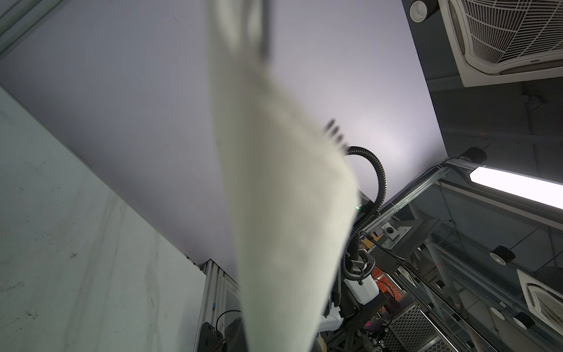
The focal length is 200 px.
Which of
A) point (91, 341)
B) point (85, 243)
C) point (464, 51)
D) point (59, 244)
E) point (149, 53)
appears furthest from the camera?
point (464, 51)

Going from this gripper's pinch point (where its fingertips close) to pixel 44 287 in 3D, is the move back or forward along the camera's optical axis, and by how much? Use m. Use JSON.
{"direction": "forward", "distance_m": 0.196}

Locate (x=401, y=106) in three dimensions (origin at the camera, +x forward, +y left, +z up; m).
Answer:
(0.664, -0.419, 0.211)

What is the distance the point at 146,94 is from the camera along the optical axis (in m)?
0.528

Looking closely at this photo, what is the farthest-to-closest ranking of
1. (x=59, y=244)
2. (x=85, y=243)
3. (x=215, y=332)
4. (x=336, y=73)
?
(x=336, y=73) → (x=85, y=243) → (x=59, y=244) → (x=215, y=332)

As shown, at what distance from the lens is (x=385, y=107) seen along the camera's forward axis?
25.78 inches

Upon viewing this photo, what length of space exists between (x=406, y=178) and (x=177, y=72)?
83.4 centimetres

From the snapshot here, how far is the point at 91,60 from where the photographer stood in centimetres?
48.8

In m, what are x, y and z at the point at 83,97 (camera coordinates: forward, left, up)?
(0.504, 0.493, 0.181)

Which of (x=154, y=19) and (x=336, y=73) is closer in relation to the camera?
(x=154, y=19)

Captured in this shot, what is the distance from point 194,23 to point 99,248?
52.8 cm

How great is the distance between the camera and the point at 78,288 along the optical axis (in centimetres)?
32.4

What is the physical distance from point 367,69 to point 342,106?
0.124 m

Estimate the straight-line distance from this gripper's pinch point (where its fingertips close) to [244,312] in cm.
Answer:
2.3

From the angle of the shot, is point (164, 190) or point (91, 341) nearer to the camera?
point (91, 341)

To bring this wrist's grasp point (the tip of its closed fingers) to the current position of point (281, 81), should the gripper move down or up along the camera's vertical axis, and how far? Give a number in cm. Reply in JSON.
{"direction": "up", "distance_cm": 30.1}

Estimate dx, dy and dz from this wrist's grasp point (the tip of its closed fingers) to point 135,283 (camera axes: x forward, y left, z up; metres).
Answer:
(0.318, 0.294, -0.163)

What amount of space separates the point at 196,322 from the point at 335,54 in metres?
0.771

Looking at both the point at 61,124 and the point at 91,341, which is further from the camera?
the point at 61,124

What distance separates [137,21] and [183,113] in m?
0.219

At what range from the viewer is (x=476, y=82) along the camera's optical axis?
1.644 meters

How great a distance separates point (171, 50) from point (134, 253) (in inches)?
18.75

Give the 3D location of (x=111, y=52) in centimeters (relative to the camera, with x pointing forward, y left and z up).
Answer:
(49.1, 41.0, 28.0)

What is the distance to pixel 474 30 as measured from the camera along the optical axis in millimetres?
1427

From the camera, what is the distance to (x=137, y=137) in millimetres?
551

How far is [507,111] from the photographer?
72.48 inches

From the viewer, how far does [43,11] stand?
17.34 inches
